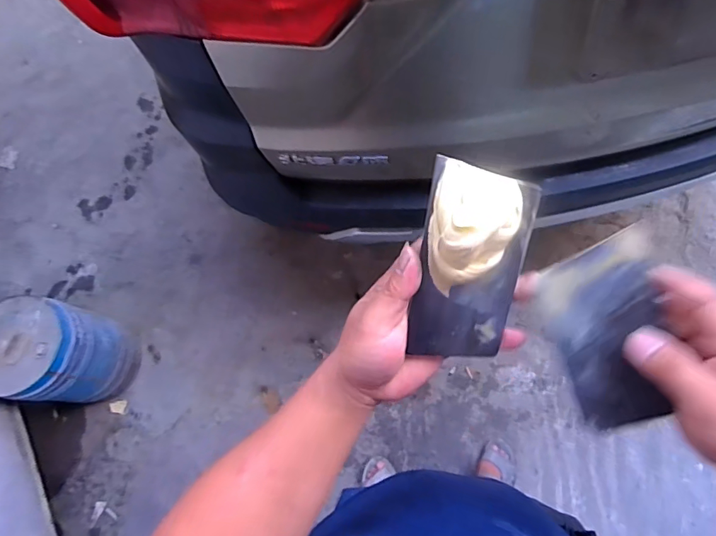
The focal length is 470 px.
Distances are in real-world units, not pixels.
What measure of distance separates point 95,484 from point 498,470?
115.8cm

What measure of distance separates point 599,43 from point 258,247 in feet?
4.21

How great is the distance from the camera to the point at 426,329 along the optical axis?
0.33 meters

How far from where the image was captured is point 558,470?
49.89 inches

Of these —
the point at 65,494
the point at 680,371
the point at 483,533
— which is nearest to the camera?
the point at 680,371

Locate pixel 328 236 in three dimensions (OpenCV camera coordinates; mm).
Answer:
(-65, -76, 1147)

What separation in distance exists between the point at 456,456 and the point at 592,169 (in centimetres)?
94.6

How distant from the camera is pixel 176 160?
1818 mm

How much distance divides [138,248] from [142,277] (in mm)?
102

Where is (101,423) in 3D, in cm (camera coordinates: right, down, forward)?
(-77.4, 47.6, 152.2)

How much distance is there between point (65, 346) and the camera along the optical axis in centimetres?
128.9

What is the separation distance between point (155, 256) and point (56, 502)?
782 mm

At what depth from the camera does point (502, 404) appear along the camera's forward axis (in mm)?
1389

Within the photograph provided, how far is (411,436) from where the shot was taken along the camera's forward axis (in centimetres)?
141.7

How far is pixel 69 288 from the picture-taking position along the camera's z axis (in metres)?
1.71

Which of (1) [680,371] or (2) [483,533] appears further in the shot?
(2) [483,533]

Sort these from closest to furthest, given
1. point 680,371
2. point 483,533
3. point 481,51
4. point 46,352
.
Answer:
1. point 680,371
2. point 483,533
3. point 481,51
4. point 46,352

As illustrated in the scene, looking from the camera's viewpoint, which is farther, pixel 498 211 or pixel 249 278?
pixel 249 278

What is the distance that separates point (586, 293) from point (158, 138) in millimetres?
1891

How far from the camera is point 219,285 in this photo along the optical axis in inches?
66.19

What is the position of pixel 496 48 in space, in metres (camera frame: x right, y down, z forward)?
(0.220, -0.344, 0.717)

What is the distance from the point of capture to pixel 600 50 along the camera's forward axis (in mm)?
607

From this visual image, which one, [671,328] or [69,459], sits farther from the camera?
[69,459]
